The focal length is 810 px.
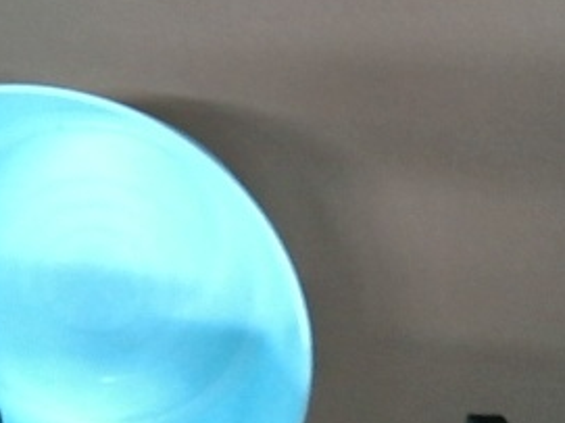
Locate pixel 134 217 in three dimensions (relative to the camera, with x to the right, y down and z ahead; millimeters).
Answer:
(-38, 1, 208)

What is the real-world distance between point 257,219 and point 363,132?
0.134ft

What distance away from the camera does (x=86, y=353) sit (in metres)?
0.221

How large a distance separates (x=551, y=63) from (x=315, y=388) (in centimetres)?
10.6

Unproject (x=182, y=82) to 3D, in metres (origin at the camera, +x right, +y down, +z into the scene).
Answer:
(-0.025, -0.033, 0.203)

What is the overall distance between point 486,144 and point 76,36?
0.352ft

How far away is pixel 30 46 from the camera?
20.2 cm

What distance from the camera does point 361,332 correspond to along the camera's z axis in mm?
219

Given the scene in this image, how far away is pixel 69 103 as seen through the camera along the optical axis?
0.176 m

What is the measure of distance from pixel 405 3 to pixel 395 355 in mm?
93

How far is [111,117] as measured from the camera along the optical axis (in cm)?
19.7

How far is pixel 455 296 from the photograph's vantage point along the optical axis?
0.215 meters

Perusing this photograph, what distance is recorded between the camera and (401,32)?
0.196m

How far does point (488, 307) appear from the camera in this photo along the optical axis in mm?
215

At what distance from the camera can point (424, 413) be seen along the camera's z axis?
0.225 metres

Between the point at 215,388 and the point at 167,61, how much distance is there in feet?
0.286

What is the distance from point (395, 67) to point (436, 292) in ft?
0.199

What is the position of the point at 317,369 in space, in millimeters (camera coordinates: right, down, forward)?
(10, 43, 223)
